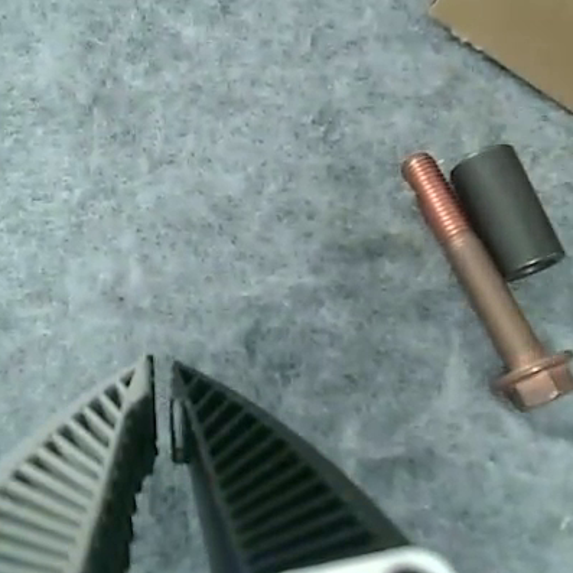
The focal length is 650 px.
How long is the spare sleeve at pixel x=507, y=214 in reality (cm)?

approximately 4 cm

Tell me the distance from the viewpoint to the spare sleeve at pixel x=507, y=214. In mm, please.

approximately 173 mm

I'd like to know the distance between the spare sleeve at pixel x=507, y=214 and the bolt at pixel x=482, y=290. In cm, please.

approximately 2 cm

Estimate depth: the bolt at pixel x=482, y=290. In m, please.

approximately 0.17 m

